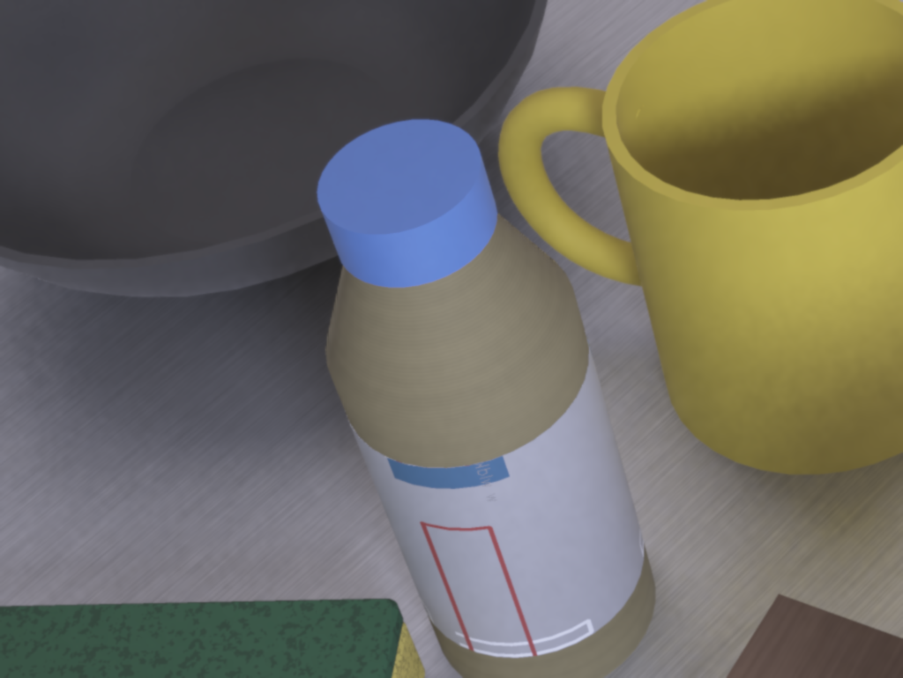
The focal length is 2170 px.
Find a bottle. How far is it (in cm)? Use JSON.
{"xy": [480, 413], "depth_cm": 39.4}
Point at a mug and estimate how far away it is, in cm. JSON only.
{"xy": [752, 275], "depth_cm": 43.8}
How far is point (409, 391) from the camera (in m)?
0.393
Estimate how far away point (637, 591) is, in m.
0.452
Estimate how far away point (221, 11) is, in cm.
63.9
